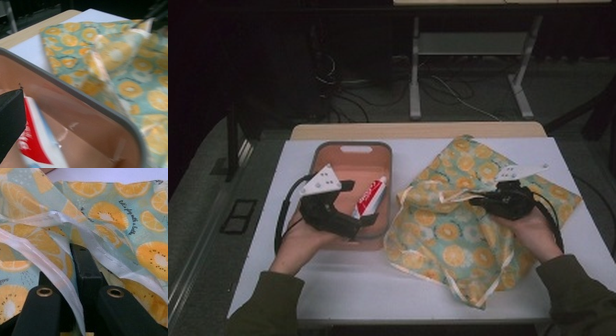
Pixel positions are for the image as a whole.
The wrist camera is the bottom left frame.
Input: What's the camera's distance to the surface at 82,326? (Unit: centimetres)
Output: 7.6 centimetres
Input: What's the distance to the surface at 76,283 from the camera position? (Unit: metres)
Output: 0.084 metres
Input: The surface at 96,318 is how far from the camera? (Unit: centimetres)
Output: 7.6 centimetres
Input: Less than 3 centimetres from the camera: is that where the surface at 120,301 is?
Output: no
